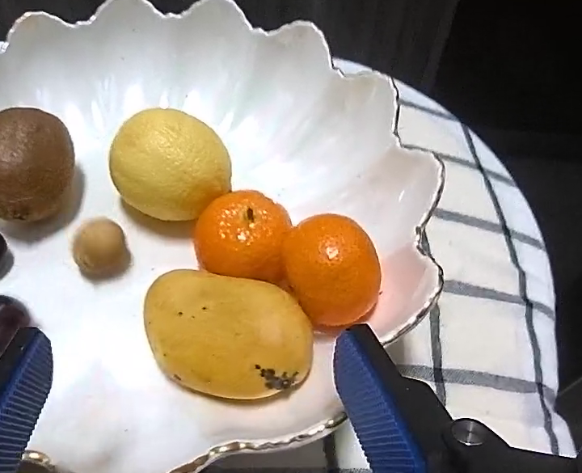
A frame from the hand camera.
Operator: Please compare the small tan longan near 99,244 and the mango near 225,334 and say which is nearer to the camera.
Robot: mango
Operator: I want to know how far the lemon near 170,163 is from the camera. (Unit: m) Leave out the unit.
Robot: 0.221
Operator: So how far is the white scalloped bowl near 265,80 from the mango near 225,334? (Unit: m) Leave out the unit.
Robot: 0.174
Operator: For the kiwi near 22,165 and pixel 280,428, whose distance to the camera is larger?
Robot: kiwi near 22,165
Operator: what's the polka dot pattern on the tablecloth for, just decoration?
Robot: It's a grid of dark lines, not polka dots.
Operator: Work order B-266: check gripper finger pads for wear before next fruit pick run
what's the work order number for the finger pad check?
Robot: B-266
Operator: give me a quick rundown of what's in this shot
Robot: Several fruits sit in a wavy-edged dish on a cloth-covered table, with blue and black gripper fingers reaching in from the bottom.
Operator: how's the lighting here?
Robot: The dish and fruit are well lit, while the background is very dark.
